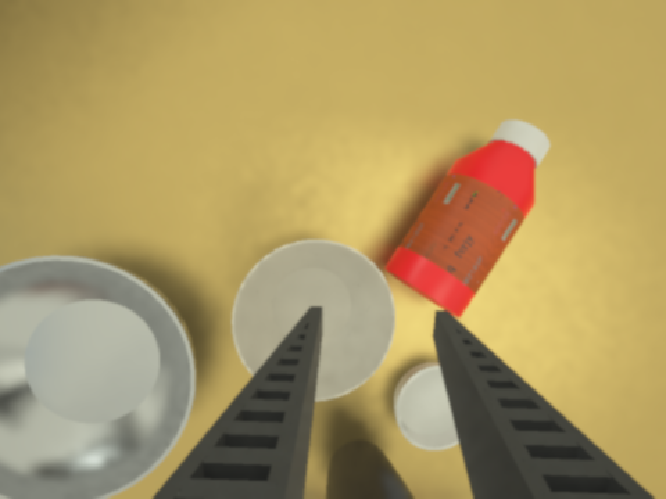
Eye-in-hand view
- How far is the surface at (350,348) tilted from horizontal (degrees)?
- 53°.
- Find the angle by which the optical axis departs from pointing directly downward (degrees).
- 7°.
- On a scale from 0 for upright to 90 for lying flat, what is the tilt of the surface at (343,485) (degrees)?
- 6°.
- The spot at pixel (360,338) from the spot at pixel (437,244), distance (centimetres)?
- 7 cm.
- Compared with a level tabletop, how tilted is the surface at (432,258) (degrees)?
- 32°.
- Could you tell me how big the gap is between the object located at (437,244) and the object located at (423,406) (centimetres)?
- 3 cm.
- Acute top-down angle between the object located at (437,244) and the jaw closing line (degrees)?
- 58°.
